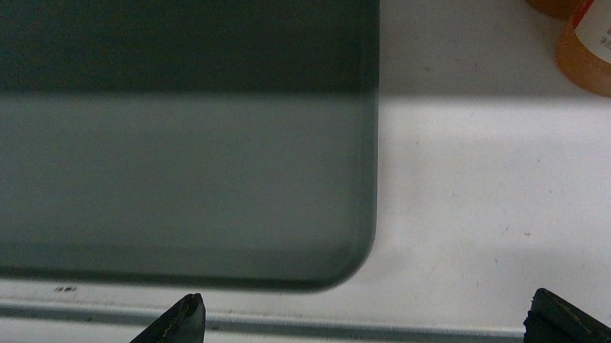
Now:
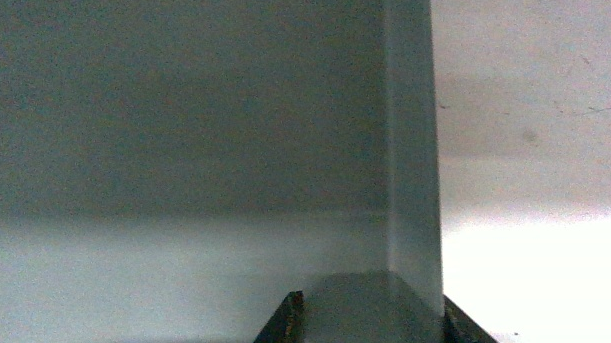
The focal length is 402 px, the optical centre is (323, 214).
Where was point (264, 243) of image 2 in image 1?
[317, 110]
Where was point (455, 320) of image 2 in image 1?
on the gripper
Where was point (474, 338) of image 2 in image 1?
on the gripper
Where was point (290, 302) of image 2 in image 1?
on the gripper
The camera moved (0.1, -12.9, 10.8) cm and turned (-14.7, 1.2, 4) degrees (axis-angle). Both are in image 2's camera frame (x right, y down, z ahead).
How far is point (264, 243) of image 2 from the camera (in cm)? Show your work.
Same point in image 1: (317, 110)
Lens distortion: small
Corrected for the turn = (317, 110) rotated by (14.7, -1.2, -4) degrees = (296, -10)
Parallax in y = -10 - 243 = -253 px
Pixels from centre = -10 - 214 = -224 px
Depth = (focal length · move down - pixels from centre · move ahead) / parallax = (402 · (-12.9) - (-224) · 10.8) / (-253) = (-5185.8 - (-2419.2)) / (-253) = -2766.6 / (-253) = 10.9 cm
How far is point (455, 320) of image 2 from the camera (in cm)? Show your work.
Same point in image 1: it moves with the camera, so can't triangulate
Estimated depth ≈ 8.3 cm
